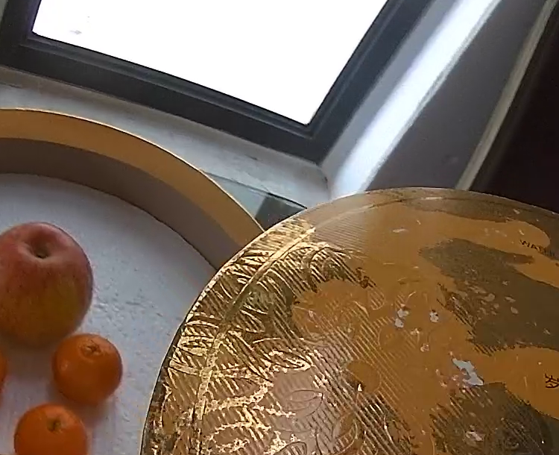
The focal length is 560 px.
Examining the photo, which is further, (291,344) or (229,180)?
(229,180)

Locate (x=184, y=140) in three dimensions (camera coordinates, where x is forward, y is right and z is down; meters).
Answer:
(0.682, -0.119, -0.110)

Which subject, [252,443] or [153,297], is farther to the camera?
[153,297]

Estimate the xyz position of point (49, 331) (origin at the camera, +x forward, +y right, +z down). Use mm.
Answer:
(330, -148, 61)

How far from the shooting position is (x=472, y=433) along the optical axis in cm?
13.5

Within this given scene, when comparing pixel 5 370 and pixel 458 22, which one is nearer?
pixel 5 370

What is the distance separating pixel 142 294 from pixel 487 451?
0.339 metres

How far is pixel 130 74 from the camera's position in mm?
675

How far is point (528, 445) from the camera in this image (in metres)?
0.136

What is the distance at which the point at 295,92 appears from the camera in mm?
723

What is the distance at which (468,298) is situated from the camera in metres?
0.174

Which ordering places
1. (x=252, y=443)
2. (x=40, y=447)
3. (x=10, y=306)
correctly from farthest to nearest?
(x=10, y=306)
(x=40, y=447)
(x=252, y=443)

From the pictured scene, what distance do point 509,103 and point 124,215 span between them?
400 millimetres

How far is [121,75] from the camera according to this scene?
672 millimetres

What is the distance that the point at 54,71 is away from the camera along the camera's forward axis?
2.141 feet

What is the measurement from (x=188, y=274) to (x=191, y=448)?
0.356m

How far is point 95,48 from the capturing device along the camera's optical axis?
2.164ft

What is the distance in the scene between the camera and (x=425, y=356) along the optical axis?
152 millimetres

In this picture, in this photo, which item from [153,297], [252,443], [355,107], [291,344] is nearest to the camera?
[252,443]

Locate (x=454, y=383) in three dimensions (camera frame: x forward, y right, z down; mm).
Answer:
(147, 50, 43)

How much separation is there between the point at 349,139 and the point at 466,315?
0.581 meters

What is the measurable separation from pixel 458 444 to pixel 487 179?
0.479 metres

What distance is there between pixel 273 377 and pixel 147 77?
2.033 feet
